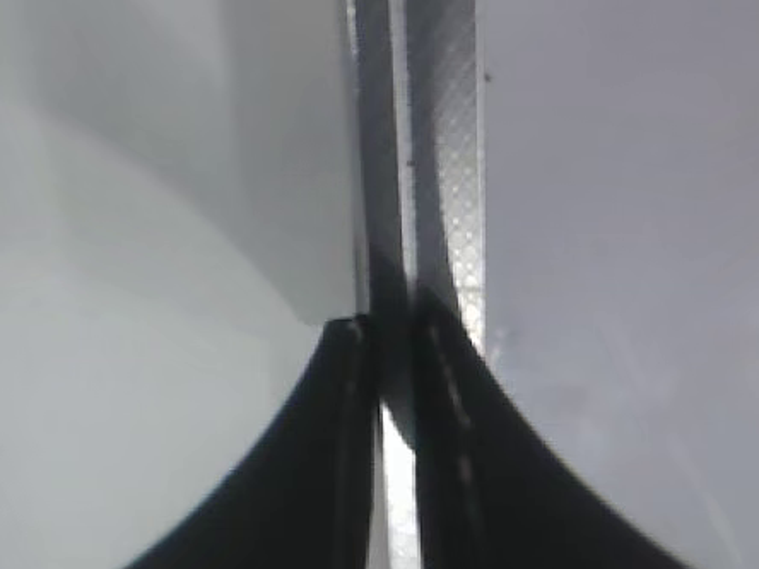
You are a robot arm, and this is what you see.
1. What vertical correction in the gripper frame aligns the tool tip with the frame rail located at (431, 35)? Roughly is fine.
Go 0.05 meters up.
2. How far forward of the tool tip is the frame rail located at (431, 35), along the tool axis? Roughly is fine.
0.02 meters in the pointing direction.
